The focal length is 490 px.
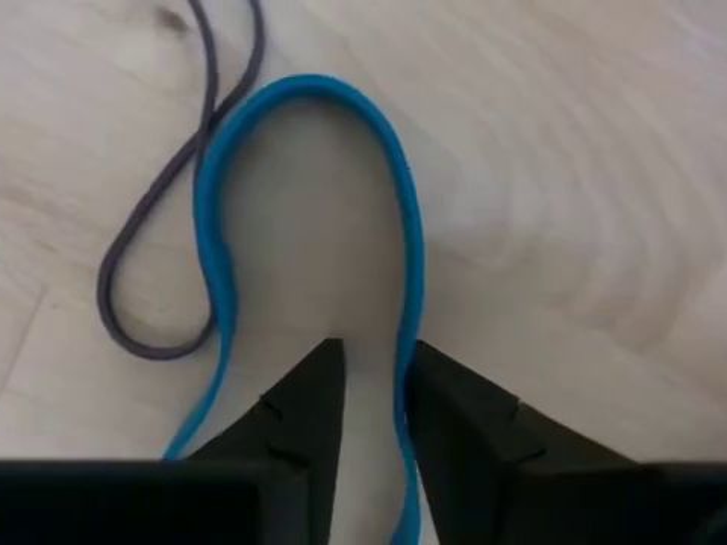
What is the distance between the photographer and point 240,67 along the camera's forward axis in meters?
0.082

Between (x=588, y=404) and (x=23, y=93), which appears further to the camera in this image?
(x=588, y=404)

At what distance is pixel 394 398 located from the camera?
101 mm

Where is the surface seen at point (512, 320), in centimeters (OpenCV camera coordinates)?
(2.9, 0.9, 10.0)

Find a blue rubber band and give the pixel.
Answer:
(214, 259)

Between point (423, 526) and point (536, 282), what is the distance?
5.9 cm

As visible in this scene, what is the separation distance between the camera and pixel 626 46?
8.9cm

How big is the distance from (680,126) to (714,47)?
0.54 inches

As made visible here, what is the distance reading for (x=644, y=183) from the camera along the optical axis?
0.096 meters

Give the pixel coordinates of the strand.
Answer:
(408, 341)

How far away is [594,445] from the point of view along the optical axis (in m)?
0.065

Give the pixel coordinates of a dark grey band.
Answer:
[120, 244]

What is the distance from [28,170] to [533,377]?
0.105 metres

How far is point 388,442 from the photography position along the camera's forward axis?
10.4 cm

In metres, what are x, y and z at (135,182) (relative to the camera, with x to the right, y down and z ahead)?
(-0.041, -0.016, 0.085)

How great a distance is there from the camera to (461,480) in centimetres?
7.3

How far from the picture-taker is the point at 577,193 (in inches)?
3.73

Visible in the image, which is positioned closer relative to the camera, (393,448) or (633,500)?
(633,500)

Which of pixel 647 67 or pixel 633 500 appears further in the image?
pixel 647 67
